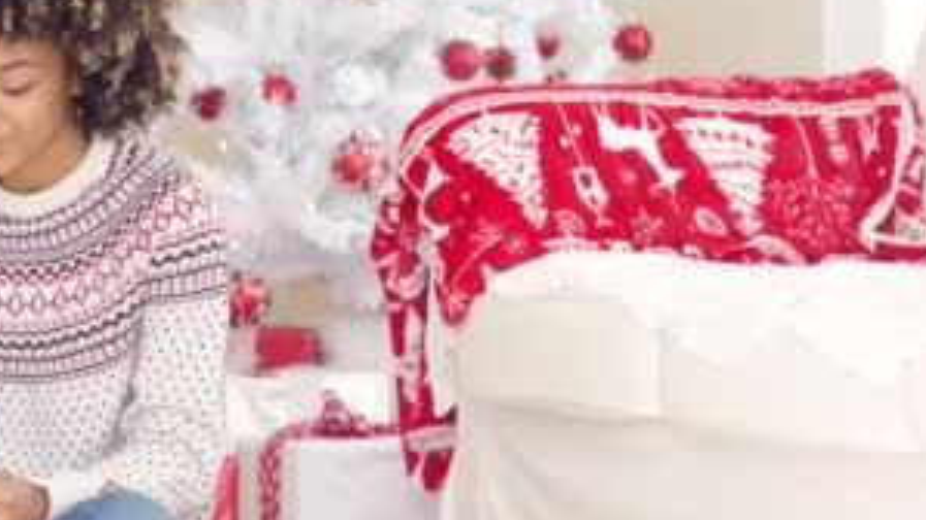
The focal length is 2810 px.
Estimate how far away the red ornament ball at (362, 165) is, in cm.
387.3
